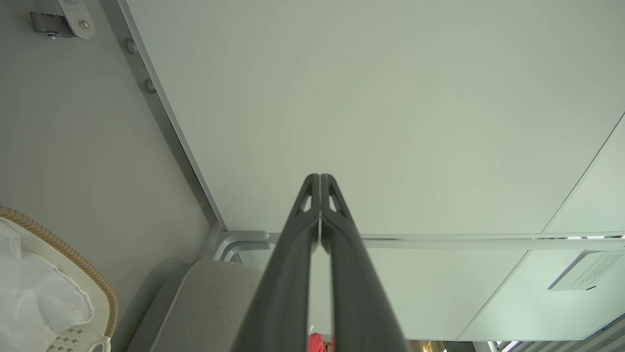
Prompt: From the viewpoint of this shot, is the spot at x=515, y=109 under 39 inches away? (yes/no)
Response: yes

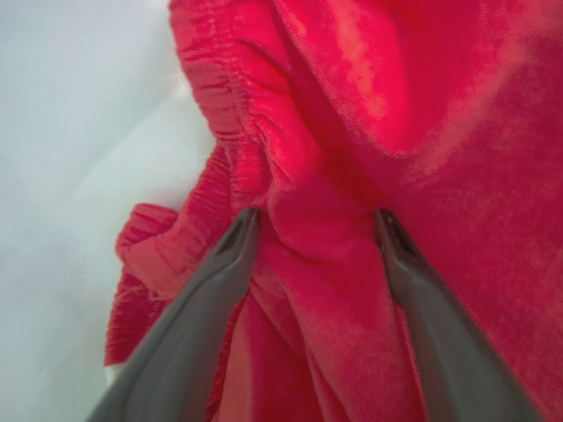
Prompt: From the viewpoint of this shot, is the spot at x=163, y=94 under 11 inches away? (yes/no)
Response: yes

